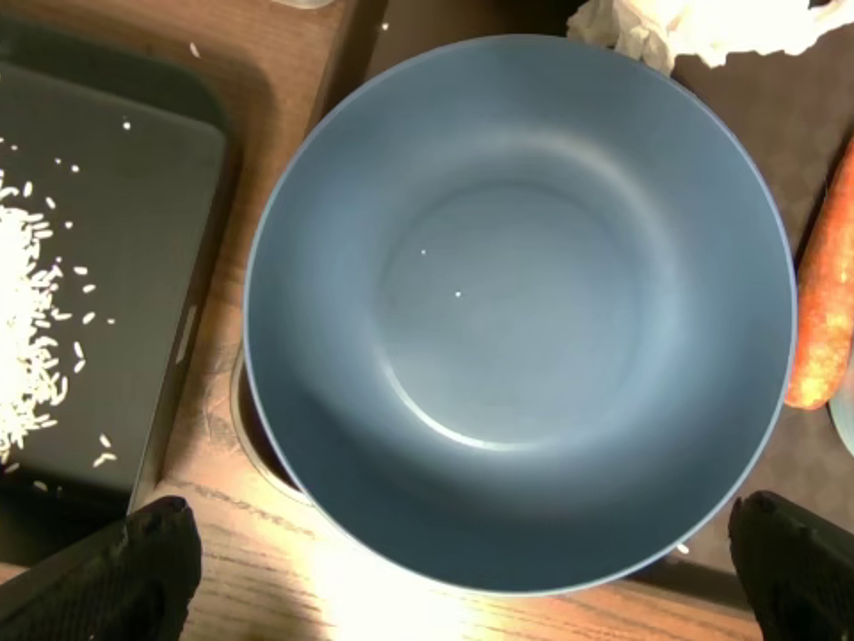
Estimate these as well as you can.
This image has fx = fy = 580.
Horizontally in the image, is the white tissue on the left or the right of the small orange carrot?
left
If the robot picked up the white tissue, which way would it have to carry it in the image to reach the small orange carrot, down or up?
down
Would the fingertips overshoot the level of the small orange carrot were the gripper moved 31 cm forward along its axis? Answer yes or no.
yes
